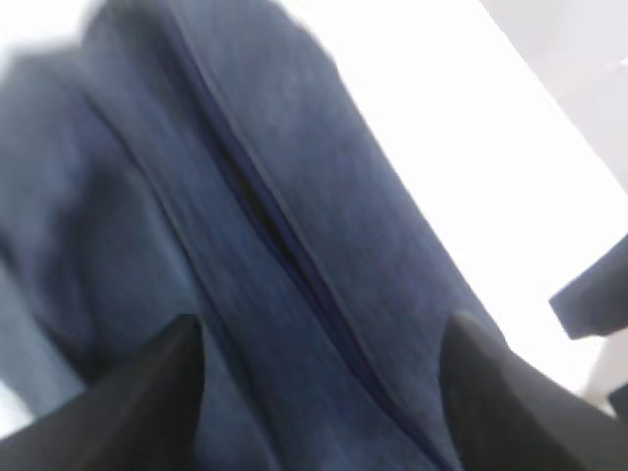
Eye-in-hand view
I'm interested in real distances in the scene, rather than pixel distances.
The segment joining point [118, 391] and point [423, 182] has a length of 34.5 centimetres.
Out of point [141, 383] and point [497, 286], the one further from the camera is point [497, 286].
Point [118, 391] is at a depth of 8.3 centimetres.
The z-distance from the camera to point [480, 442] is 9.5 centimetres.
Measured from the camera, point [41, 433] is 7.0 centimetres away.
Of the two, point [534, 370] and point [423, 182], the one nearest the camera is point [534, 370].
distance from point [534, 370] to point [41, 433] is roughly 8.3 centimetres
